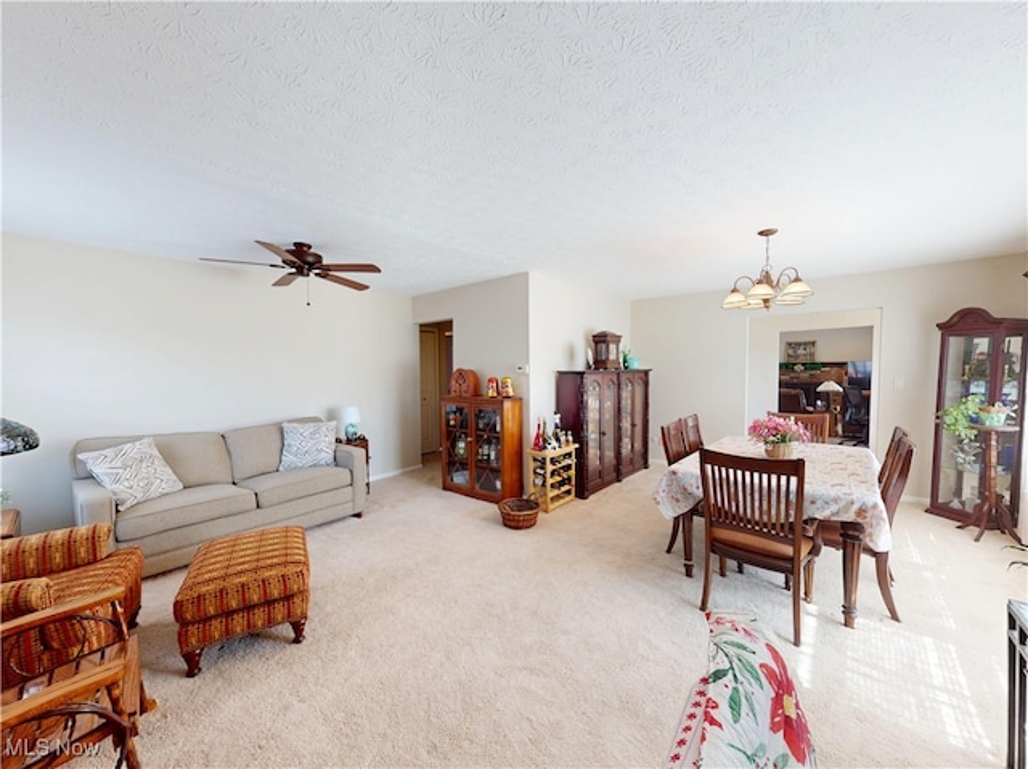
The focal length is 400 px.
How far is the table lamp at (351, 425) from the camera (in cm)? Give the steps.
Endpoints: (350, 406), (350, 440)
Actual size ≈ 38.0 cm
Size in the image = 440 - 406 = 34 px
Depth = focal length · actual size / size in the image = 400 · 38.0 / 34 = 447.1 cm
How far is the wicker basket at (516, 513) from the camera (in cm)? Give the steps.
Endpoints: (498, 509), (539, 509)
Actual size ≈ 35.2 cm
Size in the image = 539 - 498 = 41 px
Depth = focal length · actual size / size in the image = 400 · 35.2 / 41 = 343.4 cm
